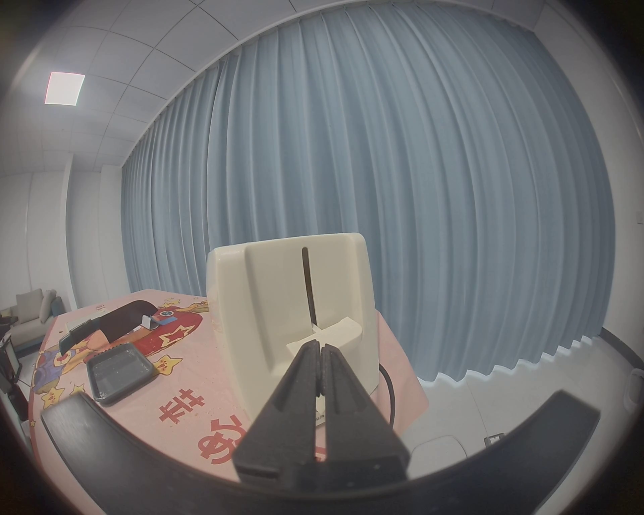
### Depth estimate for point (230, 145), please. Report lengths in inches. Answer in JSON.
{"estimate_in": 40.1}

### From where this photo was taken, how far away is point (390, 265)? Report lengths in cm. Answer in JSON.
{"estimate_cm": 87.2}

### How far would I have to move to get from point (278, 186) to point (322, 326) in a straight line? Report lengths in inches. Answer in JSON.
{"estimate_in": 38.5}

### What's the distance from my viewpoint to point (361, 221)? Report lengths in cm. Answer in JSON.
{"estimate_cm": 84.8}

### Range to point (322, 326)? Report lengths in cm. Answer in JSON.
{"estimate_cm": 11.8}

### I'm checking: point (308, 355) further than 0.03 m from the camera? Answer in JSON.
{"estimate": true}

